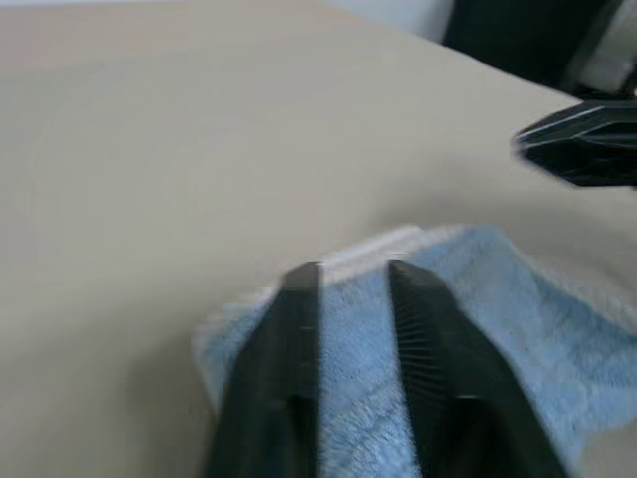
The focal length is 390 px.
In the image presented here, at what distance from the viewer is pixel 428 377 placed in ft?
0.223

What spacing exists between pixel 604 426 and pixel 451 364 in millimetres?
153

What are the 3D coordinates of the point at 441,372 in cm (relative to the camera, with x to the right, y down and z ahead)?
(2.0, 2.2, 6.4)

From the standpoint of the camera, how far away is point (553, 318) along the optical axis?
0.630ft

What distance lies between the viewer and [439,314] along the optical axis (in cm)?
7.3

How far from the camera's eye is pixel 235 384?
0.206 ft

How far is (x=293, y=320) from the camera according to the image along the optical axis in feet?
0.237

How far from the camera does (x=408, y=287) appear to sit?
0.272 feet

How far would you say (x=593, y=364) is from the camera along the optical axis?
0.590 ft

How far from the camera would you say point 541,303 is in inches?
7.75

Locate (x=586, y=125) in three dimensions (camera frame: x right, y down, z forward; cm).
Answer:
(10.2, -4.4, 14.7)

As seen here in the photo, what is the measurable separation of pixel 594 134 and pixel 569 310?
95 millimetres

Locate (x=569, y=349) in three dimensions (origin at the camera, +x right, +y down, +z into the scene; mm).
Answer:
(118, 51, 182)

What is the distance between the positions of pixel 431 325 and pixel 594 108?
13.4 cm

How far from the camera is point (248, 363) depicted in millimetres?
65
